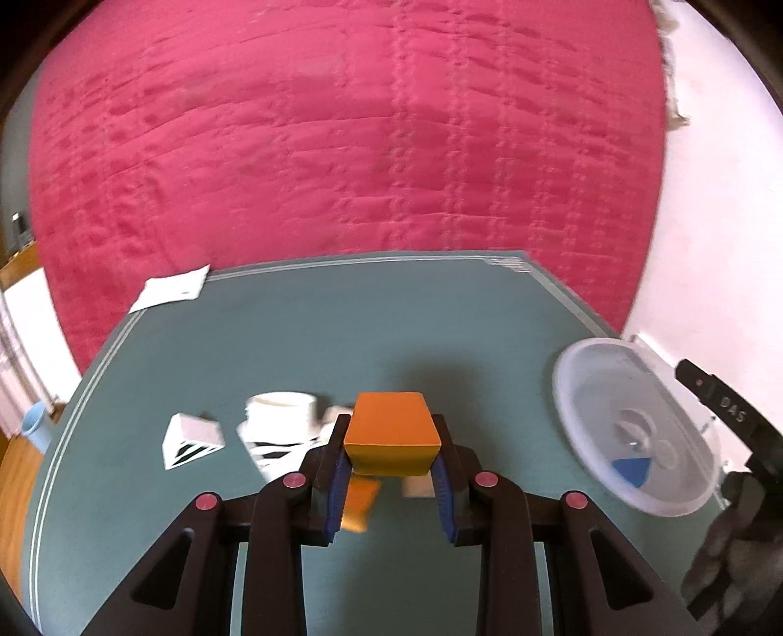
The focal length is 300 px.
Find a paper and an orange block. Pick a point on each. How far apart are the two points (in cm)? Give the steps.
Paper: pixel (186, 285), depth: about 43.4 cm
Orange block: pixel (392, 438), depth: about 9.3 cm
Difference across the image: about 38.7 cm
Depth difference = 43.4 - 9.3 = 34.1 cm
Distance = sqrt(difference across the image^2 + depth difference^2) = sqrt(38.7^2 + 34.1^2) = 51.6 cm
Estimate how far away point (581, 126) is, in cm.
42.8
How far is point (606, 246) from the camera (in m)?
0.605
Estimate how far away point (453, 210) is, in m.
0.525
